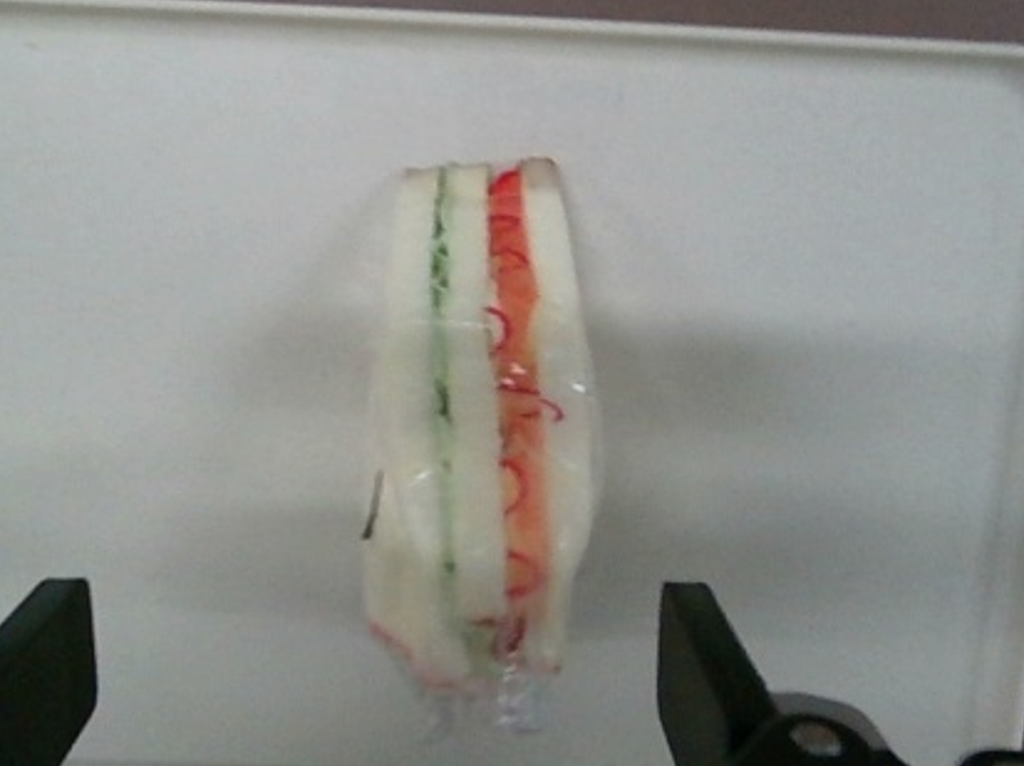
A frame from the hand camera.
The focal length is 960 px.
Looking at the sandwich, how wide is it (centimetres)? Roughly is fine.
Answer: 6
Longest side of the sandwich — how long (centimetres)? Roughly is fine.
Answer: 15
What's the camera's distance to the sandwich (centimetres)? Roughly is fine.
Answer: 23
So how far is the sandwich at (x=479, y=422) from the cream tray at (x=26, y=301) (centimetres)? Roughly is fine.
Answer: 16
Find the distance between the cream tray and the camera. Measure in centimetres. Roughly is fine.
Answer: 30
